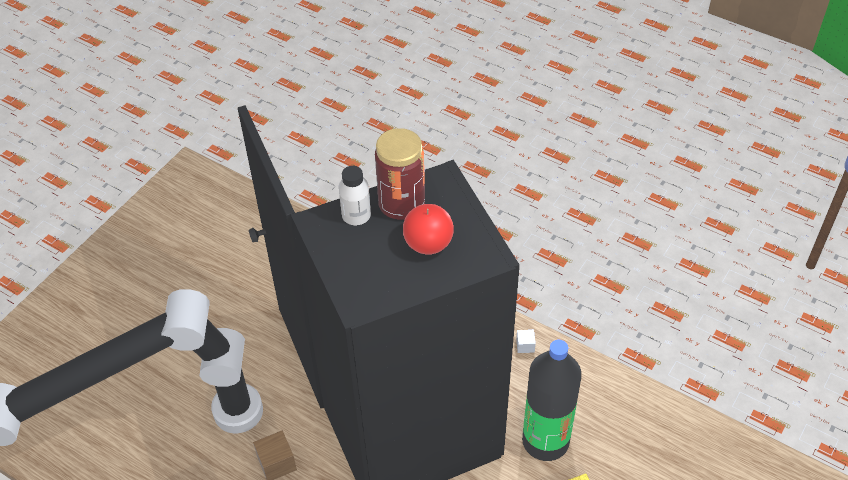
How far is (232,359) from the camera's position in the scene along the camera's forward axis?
6.242ft

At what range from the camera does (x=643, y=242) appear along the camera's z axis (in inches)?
134.46

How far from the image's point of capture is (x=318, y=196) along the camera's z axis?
3.56 metres

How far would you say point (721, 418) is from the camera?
81.13 inches

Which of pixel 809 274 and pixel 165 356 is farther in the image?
pixel 809 274

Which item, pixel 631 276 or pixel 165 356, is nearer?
pixel 165 356

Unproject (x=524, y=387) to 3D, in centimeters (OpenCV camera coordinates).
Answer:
(19.3, 28.3, 211.0)

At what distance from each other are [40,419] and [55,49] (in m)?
2.29

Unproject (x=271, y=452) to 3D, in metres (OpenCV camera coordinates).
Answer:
(-0.273, 0.380, 1.969)

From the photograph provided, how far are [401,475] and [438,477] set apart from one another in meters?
0.10

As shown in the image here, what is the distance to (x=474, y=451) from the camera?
1952 mm

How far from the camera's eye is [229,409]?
2024 mm

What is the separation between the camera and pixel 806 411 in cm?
303.4

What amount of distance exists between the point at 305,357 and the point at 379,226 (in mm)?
506

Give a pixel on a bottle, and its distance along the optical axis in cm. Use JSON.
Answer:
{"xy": [551, 402], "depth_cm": 185.0}

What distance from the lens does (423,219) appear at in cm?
154.6

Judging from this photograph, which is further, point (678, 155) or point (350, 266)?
point (678, 155)

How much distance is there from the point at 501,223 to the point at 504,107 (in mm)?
520
